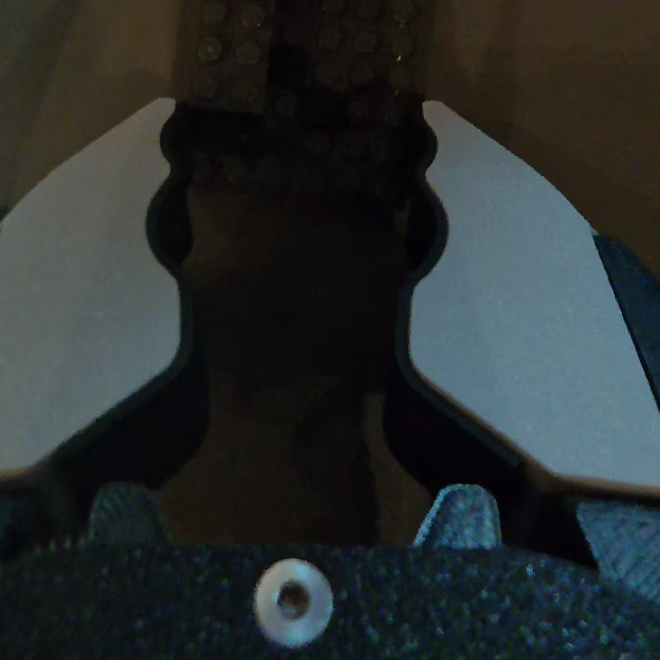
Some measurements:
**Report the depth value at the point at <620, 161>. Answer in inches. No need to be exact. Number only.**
6

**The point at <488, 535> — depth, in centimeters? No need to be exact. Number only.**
6

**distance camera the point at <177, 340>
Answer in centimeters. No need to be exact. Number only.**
8

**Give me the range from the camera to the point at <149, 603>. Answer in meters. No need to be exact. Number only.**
0.06

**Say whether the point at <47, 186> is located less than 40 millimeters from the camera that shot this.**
no

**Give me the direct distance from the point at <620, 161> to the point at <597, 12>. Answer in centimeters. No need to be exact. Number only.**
4

